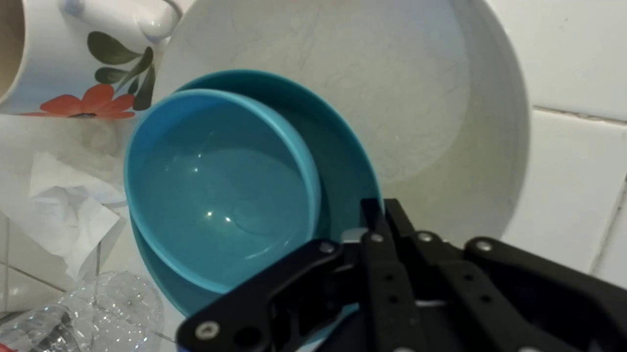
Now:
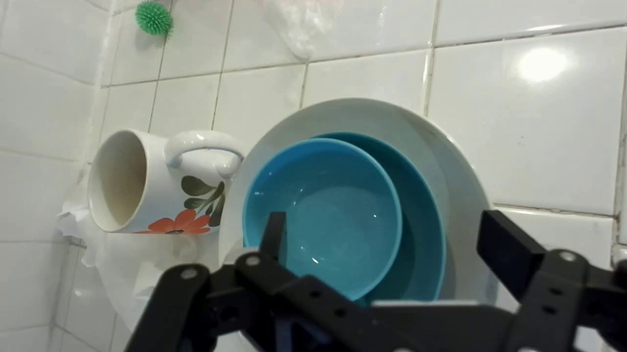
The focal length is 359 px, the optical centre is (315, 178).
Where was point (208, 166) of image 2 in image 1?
[128, 21]
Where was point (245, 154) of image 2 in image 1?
[183, 9]
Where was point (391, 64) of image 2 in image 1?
out of view
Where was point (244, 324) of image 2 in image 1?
on the gripper
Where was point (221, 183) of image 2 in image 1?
[148, 49]
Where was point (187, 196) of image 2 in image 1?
[98, 64]
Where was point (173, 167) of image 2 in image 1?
[71, 14]
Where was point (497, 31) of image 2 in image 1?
out of view
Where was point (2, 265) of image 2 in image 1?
out of view
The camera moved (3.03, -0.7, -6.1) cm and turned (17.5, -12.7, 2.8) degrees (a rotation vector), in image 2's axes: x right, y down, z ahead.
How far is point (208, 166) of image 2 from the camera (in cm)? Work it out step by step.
Same point in image 1: (128, 21)
Lens distortion: small
Corrected for the turn = (128, 21) rotated by (-17.5, 12.7, -2.8) degrees = (226, 153)
Shift in x = 226 - 208 = 18 px
Pixels from centre = 226 - 315 = -89 px
Depth = (focal length × move right - pixels from centre × move ahead) / shift = (359 × 3.03 - (-89) × (-6.1)) / 18 = (1087.77 - 542.9) / 18 = 544.87 / 18 = 30.3 cm
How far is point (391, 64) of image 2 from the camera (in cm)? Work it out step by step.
Same point in image 1: out of view, so can't triangulate
Estimated depth ≈ 28.0 cm
